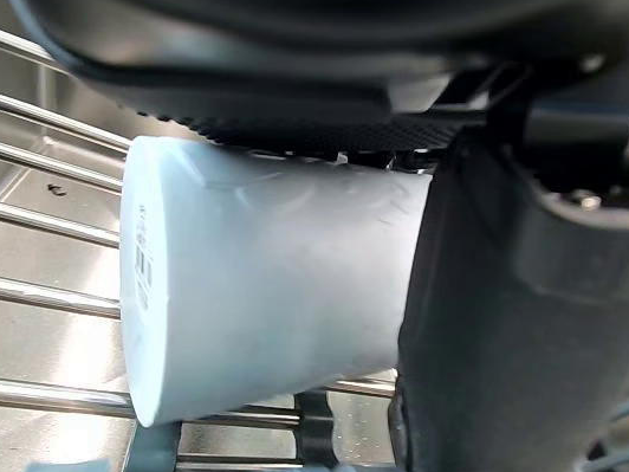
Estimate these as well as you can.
For the log: distance between pixel (354, 359) and the white cup at pixel (255, 278)? Don't guess: give n/a if it isn't shown.
Answer:
About 1.3 inches apart.
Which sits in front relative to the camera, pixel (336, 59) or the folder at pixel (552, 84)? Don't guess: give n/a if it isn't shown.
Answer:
n/a
